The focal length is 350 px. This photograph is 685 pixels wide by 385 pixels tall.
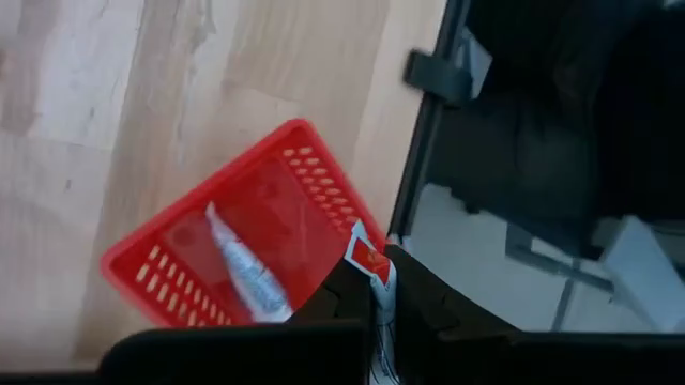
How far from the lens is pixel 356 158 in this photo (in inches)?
10.14

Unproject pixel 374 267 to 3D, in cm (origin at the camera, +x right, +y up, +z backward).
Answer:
(0.7, -1.8, -8.5)

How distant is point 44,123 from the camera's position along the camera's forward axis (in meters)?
0.178

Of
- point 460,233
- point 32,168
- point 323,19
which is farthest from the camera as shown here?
point 460,233

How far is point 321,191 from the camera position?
218 millimetres

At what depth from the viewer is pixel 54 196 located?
18.4 centimetres

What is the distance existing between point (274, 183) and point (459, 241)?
954mm

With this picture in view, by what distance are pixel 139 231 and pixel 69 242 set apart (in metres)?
0.075

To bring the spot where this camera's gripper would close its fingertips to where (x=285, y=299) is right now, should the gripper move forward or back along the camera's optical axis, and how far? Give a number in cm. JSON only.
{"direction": "forward", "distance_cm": 11.5}

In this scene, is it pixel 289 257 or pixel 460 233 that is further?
pixel 460 233

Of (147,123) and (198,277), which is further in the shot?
(198,277)

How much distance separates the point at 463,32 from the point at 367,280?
28.7 cm

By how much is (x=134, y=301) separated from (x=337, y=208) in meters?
0.117

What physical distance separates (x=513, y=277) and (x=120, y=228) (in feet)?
4.226

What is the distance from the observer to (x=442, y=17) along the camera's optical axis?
0.272 m

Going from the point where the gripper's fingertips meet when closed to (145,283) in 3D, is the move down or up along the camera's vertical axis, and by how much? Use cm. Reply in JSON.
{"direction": "down", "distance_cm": 2.3}

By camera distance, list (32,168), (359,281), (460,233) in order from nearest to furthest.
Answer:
(359,281), (32,168), (460,233)

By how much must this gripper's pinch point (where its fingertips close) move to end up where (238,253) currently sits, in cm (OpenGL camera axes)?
(-7.2, -1.4, -8.9)

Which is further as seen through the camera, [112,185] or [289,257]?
[289,257]

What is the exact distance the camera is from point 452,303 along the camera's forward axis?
0.068 m

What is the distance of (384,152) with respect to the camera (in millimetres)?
266

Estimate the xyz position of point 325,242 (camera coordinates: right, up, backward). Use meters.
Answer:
(-0.014, -0.033, -0.252)

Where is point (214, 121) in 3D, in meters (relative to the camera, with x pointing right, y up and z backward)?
(-0.080, 0.046, -0.212)

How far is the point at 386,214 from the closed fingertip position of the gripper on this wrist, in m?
0.167

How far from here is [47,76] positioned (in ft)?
0.577

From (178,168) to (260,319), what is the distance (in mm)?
106

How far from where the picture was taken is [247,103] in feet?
0.718
